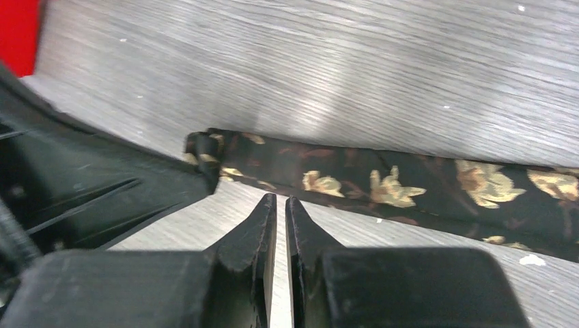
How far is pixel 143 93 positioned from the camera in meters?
0.24

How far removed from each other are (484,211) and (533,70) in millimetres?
73

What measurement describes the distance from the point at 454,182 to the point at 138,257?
0.529 ft

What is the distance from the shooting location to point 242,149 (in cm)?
20.5

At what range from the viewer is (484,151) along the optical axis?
157mm

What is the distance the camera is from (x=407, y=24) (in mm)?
157

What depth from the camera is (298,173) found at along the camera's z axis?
0.619 feet

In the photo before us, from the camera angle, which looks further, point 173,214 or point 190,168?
point 173,214

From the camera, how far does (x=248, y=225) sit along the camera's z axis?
0.10 metres

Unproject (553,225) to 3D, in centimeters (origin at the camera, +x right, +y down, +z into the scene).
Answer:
(13.1, 2.8, 14.3)

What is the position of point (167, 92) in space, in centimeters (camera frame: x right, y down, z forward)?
(-9.2, -5.9, 22.9)

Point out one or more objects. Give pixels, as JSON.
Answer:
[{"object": "tie", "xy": [382, 180]}]

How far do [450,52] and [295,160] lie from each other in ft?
0.34

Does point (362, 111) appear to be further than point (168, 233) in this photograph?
No

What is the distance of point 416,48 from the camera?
15.8 centimetres

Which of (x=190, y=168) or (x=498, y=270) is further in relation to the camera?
(x=190, y=168)

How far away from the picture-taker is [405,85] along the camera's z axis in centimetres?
16.4

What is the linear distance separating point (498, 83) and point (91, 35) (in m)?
0.30
